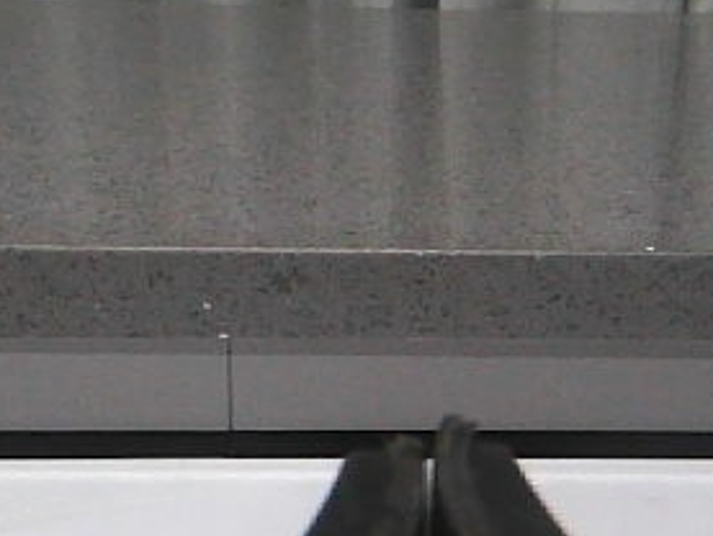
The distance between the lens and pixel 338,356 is 53.9cm.
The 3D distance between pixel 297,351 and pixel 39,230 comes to 11.9cm.
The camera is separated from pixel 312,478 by 53.6cm.
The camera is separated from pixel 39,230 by 54.0cm.
